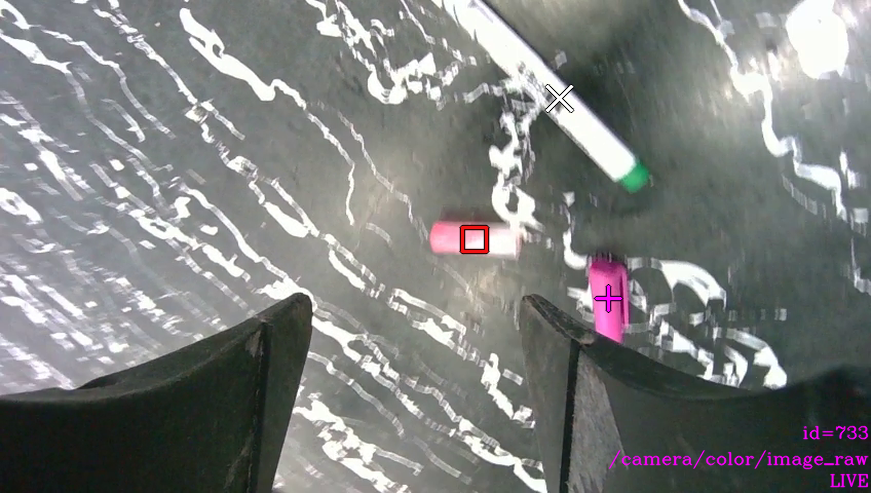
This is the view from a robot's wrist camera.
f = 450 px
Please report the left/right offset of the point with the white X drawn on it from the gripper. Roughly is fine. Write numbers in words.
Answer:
five centimetres right
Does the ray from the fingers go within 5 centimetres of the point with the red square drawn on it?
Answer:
yep
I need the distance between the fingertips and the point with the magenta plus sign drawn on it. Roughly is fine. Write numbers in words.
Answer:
nine centimetres
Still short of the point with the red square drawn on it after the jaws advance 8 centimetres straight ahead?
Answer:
nope
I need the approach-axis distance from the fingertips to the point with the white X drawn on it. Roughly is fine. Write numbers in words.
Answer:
five centimetres
